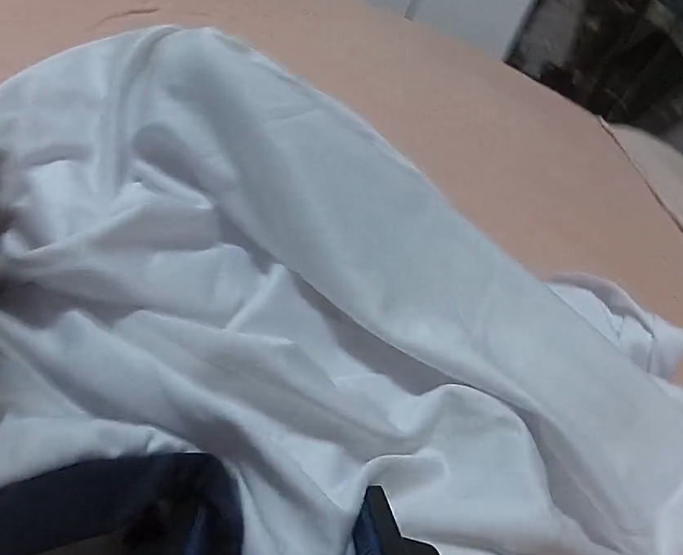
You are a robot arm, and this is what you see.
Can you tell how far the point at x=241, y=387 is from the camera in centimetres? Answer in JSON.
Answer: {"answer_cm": 12.8}
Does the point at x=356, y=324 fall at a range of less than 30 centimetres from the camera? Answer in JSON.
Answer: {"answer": true}
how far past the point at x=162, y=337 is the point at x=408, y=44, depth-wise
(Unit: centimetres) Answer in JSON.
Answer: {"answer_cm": 58.5}
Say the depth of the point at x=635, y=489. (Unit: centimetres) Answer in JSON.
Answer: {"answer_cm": 14.7}
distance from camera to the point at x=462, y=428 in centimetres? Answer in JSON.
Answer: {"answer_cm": 14.4}
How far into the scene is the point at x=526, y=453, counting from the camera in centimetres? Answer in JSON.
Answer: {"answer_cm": 14.1}
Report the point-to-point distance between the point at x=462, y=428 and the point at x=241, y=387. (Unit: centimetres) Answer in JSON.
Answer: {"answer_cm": 6.8}
